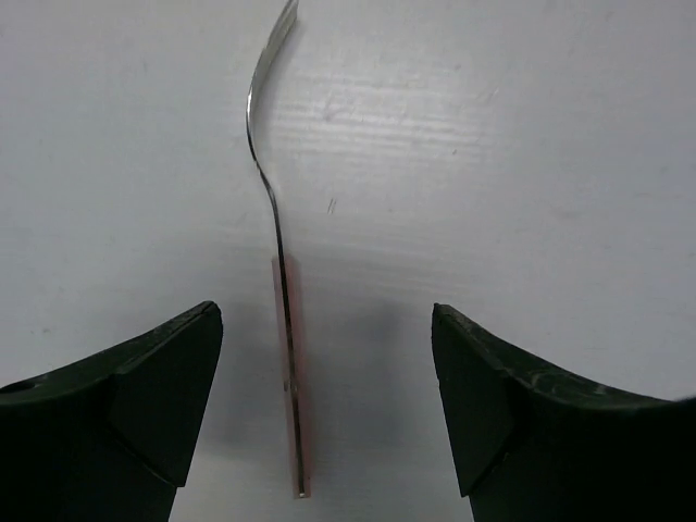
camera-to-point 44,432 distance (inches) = 2.4
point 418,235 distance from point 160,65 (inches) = 5.0
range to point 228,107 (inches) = 6.9
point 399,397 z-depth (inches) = 7.7
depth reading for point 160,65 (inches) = 6.8
